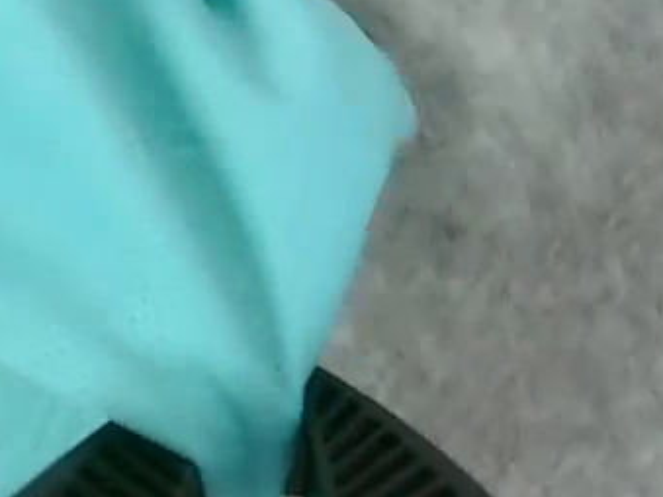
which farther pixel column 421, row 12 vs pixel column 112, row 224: pixel column 421, row 12
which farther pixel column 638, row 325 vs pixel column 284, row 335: pixel column 638, row 325
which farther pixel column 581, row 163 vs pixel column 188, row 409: pixel column 581, row 163
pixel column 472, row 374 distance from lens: 22.0 centimeters
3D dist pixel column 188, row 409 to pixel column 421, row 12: 11.5 centimeters
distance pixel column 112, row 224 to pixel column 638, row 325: 15.7 centimeters
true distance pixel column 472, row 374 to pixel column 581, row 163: 5.9 centimeters
